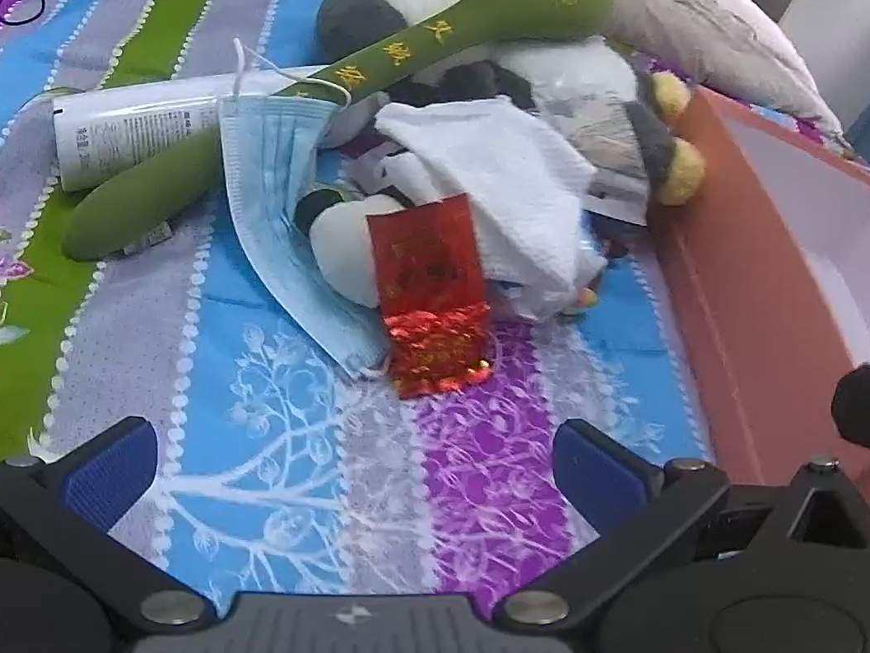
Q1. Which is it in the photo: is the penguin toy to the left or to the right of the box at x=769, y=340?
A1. left

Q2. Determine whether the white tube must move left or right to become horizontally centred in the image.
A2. right

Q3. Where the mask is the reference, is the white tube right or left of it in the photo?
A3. left

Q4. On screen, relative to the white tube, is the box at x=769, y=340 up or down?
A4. down

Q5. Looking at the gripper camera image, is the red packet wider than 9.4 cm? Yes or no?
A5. No.

